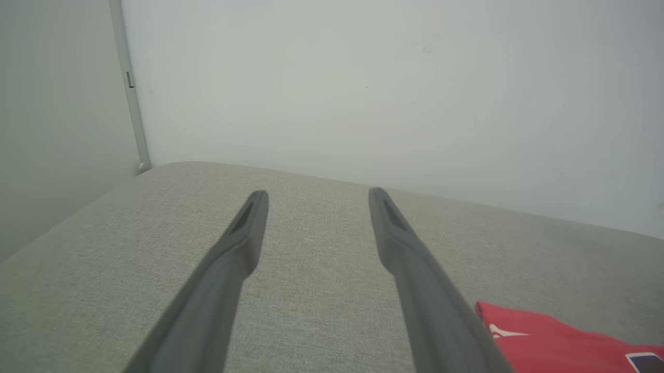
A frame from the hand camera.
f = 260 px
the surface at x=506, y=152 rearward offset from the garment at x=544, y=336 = 379 mm.
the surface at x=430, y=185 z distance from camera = 651 mm.
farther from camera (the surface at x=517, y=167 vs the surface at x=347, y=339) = The surface at x=517, y=167.
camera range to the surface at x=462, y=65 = 527 mm.
